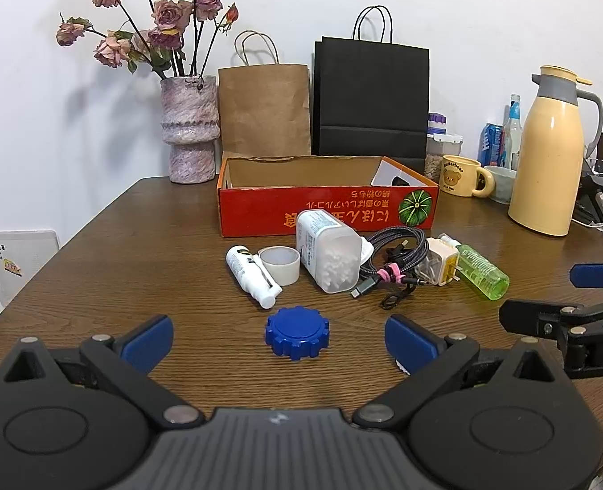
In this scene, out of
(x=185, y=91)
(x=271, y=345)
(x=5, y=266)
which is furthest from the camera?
(x=5, y=266)

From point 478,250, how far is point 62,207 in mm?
1038

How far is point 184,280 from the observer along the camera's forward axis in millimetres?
352

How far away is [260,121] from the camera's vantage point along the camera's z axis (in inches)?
27.79

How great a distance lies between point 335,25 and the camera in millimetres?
680

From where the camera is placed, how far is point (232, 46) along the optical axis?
68.0 centimetres

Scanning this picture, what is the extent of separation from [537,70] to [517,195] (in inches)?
23.80

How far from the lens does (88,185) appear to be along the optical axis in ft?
2.568

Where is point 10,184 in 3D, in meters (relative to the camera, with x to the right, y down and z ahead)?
(-0.909, -0.186, 0.736)

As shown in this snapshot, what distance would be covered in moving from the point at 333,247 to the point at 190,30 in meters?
0.675

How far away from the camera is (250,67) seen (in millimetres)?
667

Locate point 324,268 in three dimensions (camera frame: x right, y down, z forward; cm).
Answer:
(2.2, 2.3, 32.8)

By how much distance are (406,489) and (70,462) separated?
2.16 inches

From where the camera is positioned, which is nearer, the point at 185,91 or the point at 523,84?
the point at 185,91

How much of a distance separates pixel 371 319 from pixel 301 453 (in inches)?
10.40

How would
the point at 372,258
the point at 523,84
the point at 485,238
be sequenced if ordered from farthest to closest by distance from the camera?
the point at 523,84
the point at 485,238
the point at 372,258

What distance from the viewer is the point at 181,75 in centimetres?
60.7

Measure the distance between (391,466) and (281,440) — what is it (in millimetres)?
20

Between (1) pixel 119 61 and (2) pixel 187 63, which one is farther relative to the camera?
(2) pixel 187 63

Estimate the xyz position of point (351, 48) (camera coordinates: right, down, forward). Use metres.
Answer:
(0.114, -0.417, 0.618)

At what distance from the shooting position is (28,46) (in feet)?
1.868

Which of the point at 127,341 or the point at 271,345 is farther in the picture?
the point at 271,345

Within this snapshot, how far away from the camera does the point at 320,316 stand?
28.3cm
